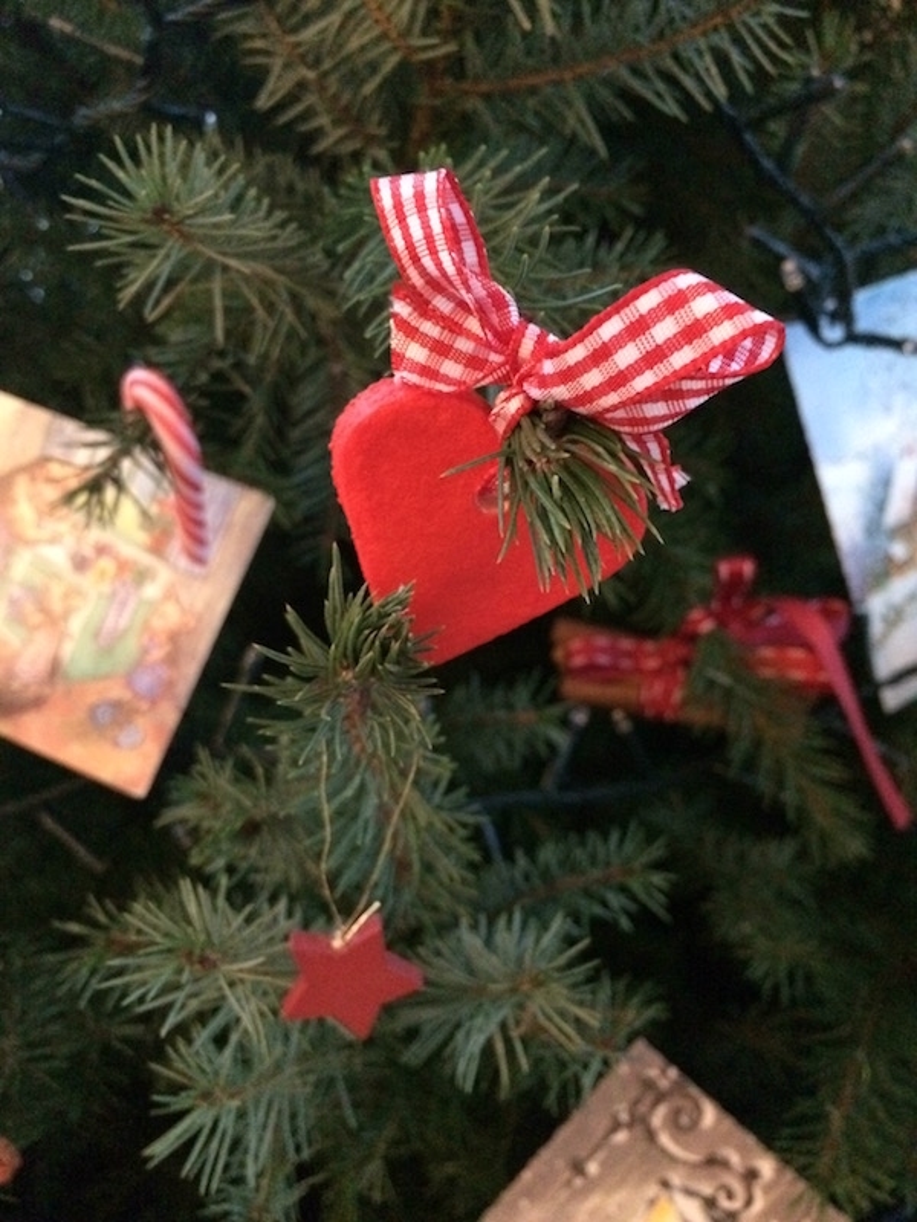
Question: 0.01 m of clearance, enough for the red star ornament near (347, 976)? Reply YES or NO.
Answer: NO.

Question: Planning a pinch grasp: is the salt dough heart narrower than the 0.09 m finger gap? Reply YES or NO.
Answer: YES.

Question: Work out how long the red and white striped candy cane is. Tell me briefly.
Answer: The length of the red and white striped candy cane is about 0.060 m.

